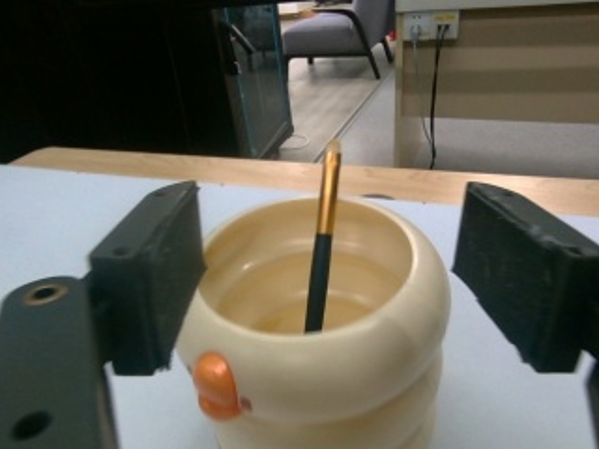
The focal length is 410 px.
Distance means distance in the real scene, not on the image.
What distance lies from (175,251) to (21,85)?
1573 mm

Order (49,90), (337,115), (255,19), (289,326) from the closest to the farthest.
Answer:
1. (289,326)
2. (49,90)
3. (255,19)
4. (337,115)

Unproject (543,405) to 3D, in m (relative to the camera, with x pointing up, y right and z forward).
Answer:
(-0.086, 0.116, 0.190)

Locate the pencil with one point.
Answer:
(321, 236)

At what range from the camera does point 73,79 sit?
4.647ft

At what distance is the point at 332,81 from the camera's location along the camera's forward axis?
3.316 meters

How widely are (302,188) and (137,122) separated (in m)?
1.291

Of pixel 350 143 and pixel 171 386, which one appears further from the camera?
pixel 350 143

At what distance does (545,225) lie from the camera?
8.2cm

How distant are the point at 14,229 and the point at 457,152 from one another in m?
1.921

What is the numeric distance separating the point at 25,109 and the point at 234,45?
738 mm

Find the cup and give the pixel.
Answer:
(328, 332)

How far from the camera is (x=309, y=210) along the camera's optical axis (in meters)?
0.182

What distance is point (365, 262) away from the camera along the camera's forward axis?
0.185 m

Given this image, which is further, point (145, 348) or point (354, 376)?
point (354, 376)

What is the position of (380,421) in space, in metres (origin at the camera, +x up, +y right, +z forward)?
(-0.066, 0.027, 0.134)

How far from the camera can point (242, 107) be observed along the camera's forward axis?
168.1 centimetres

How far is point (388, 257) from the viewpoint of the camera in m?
0.169

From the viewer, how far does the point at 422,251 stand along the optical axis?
143 millimetres
